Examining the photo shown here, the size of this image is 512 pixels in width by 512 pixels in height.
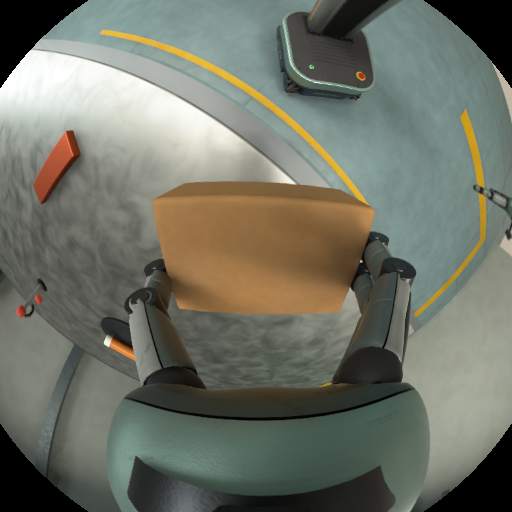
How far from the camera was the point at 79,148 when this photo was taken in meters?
0.147

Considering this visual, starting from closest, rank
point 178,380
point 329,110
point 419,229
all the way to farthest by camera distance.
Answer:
point 178,380 < point 329,110 < point 419,229

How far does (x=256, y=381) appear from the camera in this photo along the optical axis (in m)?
0.540

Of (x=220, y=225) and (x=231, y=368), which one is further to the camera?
(x=231, y=368)

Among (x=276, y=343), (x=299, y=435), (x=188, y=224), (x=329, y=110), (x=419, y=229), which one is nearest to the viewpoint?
(x=299, y=435)

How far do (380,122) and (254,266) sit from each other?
50.53 inches

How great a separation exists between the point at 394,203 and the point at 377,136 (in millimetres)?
493

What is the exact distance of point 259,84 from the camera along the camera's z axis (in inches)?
26.01

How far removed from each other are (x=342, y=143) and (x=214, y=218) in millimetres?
1100

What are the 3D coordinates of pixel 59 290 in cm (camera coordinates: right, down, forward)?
(-56.4, 9.9, 30.4)

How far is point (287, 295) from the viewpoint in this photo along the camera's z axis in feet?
0.369

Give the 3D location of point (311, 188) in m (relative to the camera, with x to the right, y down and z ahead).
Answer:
(0.036, -0.044, 0.111)

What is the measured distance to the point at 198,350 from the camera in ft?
1.333

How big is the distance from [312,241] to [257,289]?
1.70 inches

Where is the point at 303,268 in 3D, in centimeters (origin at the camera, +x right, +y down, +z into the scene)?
(2.7, 0.7, 10.2)

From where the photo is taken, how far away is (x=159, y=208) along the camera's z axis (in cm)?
8.3

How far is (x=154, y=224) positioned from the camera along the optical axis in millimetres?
225

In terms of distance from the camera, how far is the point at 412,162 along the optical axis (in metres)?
0.842

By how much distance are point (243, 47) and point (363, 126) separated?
32.09 inches

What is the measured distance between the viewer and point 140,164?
7.04 inches

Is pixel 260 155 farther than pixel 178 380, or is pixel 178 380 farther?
pixel 260 155

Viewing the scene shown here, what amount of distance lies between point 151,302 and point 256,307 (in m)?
0.067

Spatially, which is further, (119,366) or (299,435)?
(119,366)
